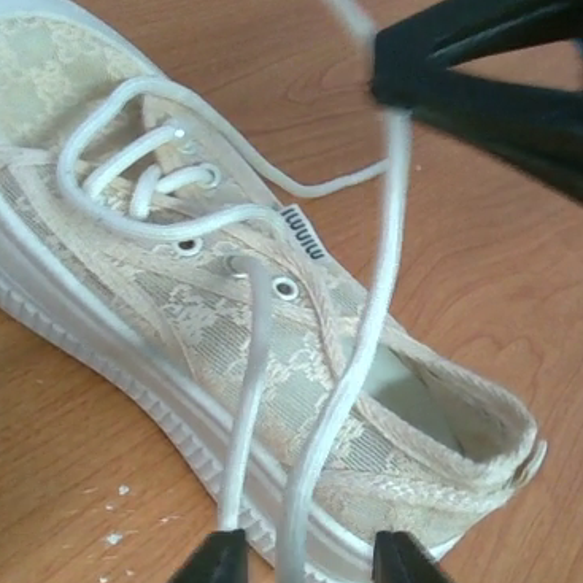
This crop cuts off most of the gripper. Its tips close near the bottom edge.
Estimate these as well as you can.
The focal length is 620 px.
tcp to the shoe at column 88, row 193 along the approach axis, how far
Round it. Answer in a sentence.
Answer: Measured along the approach axis, the fingertips are short of the shoe at column 88, row 193 by 11 centimeters.
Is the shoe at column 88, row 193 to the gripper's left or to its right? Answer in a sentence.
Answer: To grasp the shoe at column 88, row 193, the jaws have to slide left.
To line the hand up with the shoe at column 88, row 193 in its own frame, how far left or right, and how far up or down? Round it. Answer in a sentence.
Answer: The sideways and vertical offset from the gripper's axis to the shoe at column 88, row 193 is 6 centimeters to the left and 4 centimeters up.
